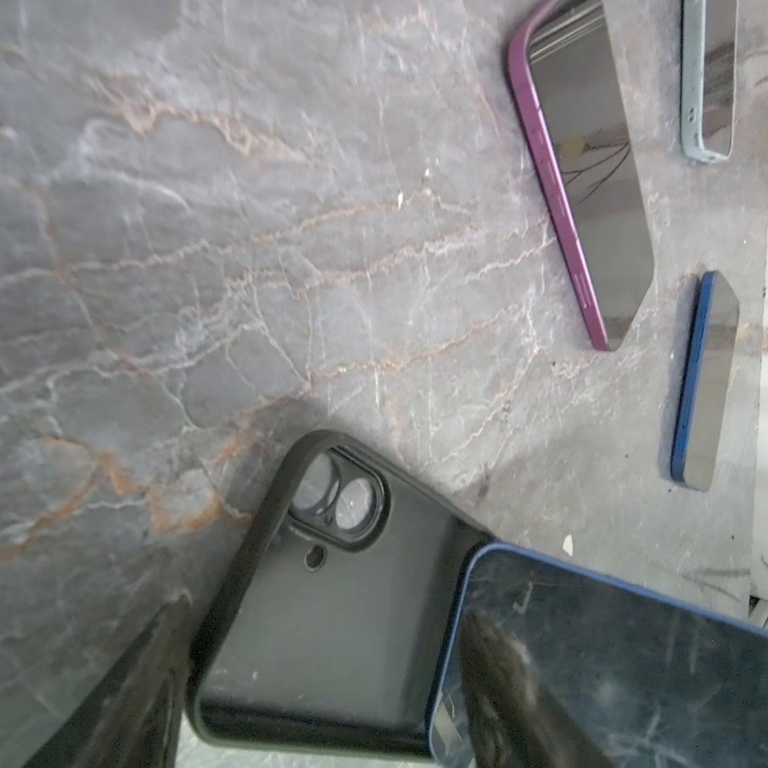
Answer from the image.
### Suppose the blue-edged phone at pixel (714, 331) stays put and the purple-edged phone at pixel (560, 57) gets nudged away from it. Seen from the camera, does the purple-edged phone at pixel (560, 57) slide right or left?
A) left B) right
A

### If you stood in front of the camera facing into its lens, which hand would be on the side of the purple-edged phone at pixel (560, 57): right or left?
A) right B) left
B

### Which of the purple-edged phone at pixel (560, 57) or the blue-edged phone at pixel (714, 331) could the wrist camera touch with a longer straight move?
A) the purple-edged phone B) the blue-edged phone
B

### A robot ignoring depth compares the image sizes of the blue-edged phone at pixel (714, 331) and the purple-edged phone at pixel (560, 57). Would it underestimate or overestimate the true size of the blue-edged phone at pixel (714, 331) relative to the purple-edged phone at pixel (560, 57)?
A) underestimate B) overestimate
A

